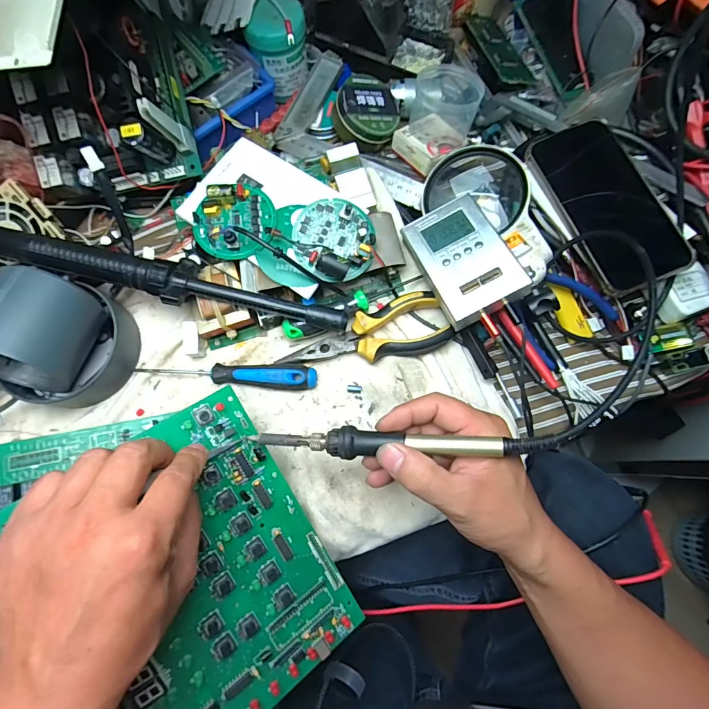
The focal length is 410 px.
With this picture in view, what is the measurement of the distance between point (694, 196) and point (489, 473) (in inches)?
12.31

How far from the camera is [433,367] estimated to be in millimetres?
359

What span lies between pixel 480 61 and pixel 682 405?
57.2 centimetres

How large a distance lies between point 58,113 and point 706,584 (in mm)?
1326

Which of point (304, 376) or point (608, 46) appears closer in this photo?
point (304, 376)

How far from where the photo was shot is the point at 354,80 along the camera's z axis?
0.404 m

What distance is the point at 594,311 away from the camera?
0.381 metres

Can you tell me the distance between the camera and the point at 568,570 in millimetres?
270

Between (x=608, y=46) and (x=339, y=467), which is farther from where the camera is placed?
(x=608, y=46)

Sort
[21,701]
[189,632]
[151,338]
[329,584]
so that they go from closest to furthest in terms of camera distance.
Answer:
[21,701] < [189,632] < [329,584] < [151,338]

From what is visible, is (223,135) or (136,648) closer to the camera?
(136,648)

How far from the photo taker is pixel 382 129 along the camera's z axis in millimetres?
407

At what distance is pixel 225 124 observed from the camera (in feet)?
1.288

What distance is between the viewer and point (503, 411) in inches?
14.15

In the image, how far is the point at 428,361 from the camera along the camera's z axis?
1.189 ft

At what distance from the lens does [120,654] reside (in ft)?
0.635

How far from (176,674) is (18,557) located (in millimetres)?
148

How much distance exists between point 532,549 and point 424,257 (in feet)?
0.768

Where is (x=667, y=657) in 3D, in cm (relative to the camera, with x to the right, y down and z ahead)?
(20.7, 20.0, 26.8)

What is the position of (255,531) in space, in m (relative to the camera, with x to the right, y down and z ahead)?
(-0.074, 0.132, 0.302)

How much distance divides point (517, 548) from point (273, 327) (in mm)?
264

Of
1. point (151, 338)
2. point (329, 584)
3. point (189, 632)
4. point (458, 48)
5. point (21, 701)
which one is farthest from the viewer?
point (458, 48)

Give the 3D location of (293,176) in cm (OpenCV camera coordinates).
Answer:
(-5.5, -16.2, 36.9)
